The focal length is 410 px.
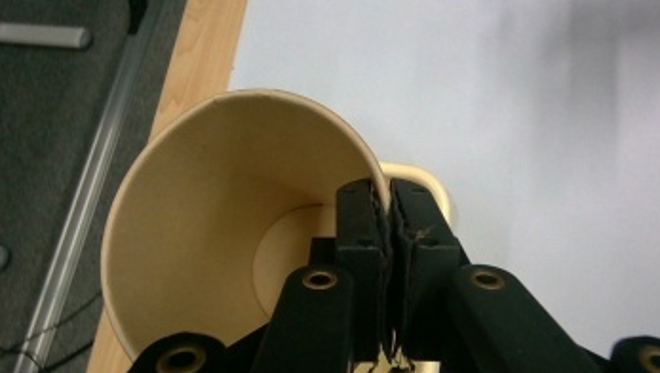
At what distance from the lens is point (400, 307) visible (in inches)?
3.28

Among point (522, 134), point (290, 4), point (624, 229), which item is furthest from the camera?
point (290, 4)

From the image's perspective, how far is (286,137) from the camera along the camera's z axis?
158 mm

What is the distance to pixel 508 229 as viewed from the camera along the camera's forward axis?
36.7 centimetres

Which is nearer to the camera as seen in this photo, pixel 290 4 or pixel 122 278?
pixel 122 278

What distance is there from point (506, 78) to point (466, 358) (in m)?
0.40

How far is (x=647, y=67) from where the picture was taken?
1.275ft

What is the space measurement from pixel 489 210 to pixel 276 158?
0.872 ft

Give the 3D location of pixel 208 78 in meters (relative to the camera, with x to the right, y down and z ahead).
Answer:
(-0.148, -0.131, 0.512)

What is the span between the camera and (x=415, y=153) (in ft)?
1.34

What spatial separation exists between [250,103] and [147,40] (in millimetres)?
1455

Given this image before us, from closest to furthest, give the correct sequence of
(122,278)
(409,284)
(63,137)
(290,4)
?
(409,284) < (122,278) < (290,4) < (63,137)

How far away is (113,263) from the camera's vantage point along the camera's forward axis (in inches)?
4.93

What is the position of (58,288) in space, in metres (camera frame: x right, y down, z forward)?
(-0.771, 0.289, 1.174)

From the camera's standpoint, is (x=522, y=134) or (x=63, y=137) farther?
(x=63, y=137)

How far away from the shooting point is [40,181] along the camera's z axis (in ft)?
4.27

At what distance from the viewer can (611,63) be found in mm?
397

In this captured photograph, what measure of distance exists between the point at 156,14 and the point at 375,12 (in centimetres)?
119.9

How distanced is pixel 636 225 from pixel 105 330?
1.722 feet

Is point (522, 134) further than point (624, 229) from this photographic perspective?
Yes

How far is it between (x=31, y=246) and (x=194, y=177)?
137.0cm

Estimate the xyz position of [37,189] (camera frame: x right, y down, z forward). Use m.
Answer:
(-0.906, 0.010, 1.294)

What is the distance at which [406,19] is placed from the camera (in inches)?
18.07
